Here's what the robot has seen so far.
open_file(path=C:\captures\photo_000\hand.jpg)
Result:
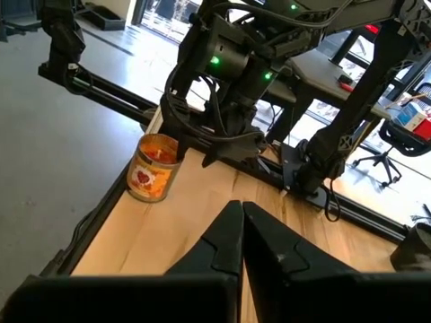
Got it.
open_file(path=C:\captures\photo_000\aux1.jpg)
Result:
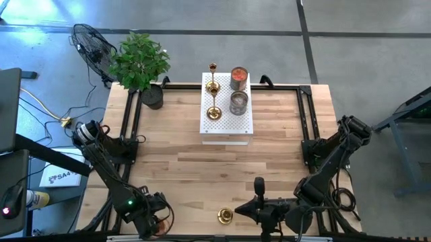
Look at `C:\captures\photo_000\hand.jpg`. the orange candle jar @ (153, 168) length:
4.5 inches.
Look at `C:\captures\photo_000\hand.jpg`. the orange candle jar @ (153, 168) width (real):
2.7 inches.
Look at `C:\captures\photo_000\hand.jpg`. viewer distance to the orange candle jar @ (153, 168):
17.3 inches.
